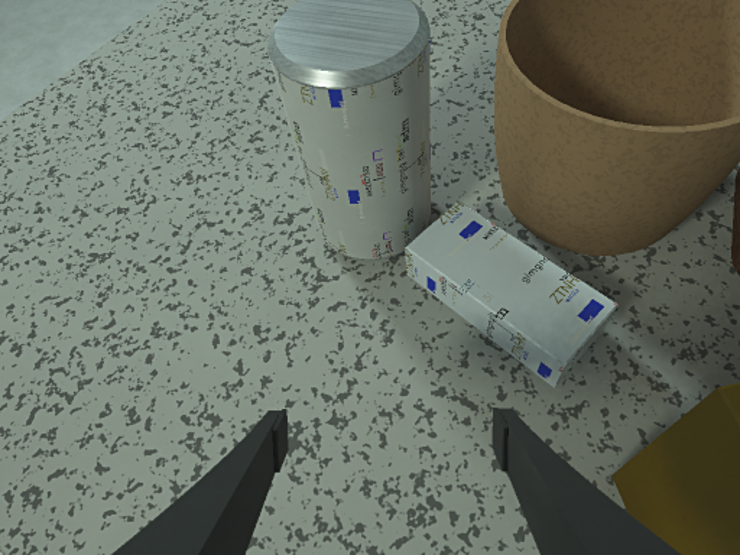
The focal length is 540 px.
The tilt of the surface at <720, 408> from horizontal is 89 deg.
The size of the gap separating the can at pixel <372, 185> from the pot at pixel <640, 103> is 3.3 cm.
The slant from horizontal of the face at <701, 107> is 82 deg.
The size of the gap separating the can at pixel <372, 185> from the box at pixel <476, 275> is 0.9 cm.
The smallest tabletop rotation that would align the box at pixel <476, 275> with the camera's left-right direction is 45 deg.
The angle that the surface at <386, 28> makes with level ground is 0 deg.
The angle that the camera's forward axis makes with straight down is 33 deg.
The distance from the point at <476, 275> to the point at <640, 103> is 15.8 cm.
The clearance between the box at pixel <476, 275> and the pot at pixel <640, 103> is 1.9 cm.
